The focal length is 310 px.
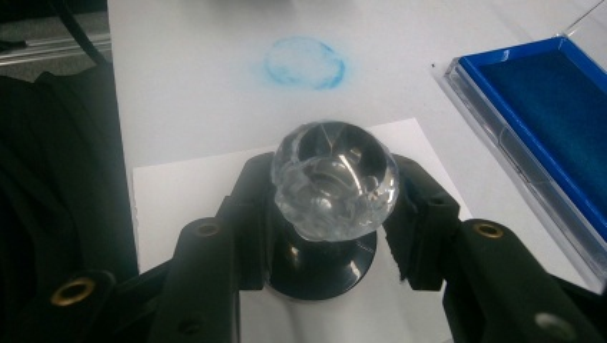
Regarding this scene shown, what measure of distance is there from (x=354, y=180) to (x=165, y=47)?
6.26 inches

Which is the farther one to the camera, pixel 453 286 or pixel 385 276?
pixel 385 276

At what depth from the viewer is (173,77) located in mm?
174

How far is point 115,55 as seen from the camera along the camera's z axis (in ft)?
0.583

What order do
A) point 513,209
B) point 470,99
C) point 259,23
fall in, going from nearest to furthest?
1. point 513,209
2. point 470,99
3. point 259,23

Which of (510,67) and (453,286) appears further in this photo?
(510,67)

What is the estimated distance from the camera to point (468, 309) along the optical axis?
0.063 metres

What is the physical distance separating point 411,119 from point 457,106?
33 millimetres

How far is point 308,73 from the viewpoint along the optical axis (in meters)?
0.185

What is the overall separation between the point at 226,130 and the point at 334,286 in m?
0.094

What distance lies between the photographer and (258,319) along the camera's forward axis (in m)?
0.119

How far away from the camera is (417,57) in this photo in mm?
202

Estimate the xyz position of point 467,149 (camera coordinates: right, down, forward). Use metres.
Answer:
(0.090, -0.012, 0.169)

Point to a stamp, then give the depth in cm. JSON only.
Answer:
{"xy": [332, 183], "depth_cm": 8.0}

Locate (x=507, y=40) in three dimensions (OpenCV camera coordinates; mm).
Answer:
(146, -94, 221)

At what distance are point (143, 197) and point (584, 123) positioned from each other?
0.230 m

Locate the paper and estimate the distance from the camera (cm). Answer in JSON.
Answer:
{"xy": [186, 193], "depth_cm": 14.2}

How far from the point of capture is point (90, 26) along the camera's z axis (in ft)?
3.659

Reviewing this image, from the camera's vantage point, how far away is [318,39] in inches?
7.90
